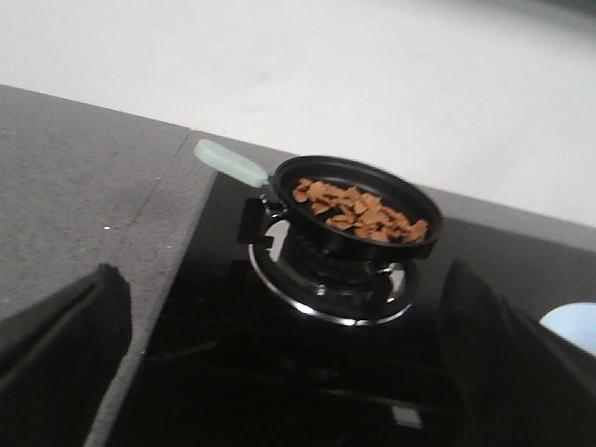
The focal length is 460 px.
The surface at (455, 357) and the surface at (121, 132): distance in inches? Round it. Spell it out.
Twenty-four inches
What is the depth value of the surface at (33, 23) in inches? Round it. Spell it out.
Twenty-four inches
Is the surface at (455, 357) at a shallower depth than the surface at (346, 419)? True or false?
True
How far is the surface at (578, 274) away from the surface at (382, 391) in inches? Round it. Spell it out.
Sixteen inches
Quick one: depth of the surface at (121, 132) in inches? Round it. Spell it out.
Twenty-four inches
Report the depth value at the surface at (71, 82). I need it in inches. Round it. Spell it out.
Twenty-six inches
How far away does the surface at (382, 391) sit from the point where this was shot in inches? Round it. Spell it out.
Fourteen inches
